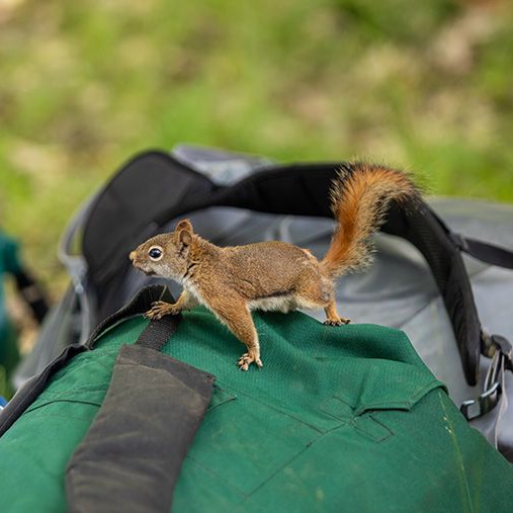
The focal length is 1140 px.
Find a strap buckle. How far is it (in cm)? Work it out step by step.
Pixel: (492, 376)
Opposite edges: (476, 418), (505, 338)
Size in pixels = sqrt((505 - 476)**2 + (418 - 338)**2) = 85 px
Physical size ~ 6.0 cm
Depth = focal length * physical size / size in pixels = 1140 * 6.0 / 85 = 80.5 cm
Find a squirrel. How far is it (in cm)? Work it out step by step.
Pixel: (275, 259)
Opposite edges: (146, 314), (417, 196)
Size in pixels = sqrt((417 - 146)**2 + (314 - 196)**2) = 296 px
Physical size ~ 20.8 cm
Depth = focal length * physical size / size in pixels = 1140 * 20.8 / 296 = 80.1 cm
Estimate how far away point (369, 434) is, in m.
0.708
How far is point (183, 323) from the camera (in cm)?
77.6
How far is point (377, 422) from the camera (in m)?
0.715
